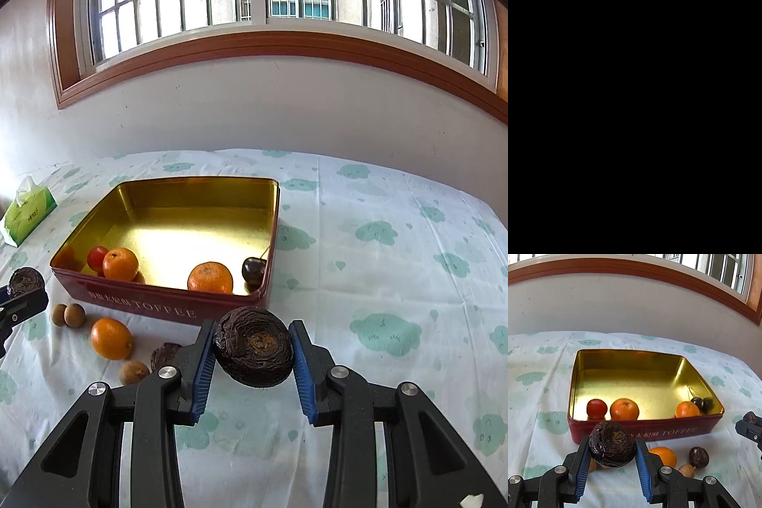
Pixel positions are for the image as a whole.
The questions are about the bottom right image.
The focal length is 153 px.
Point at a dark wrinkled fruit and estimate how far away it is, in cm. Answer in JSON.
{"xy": [612, 447], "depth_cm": 10.0}
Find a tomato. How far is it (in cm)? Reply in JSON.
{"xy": [596, 409], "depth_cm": 21.5}
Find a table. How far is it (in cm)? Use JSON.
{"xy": [512, 432], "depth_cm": 19.3}
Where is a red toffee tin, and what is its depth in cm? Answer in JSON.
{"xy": [646, 432], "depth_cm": 18.8}
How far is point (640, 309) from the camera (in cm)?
53.3
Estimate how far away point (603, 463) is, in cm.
10.2
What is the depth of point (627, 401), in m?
0.215
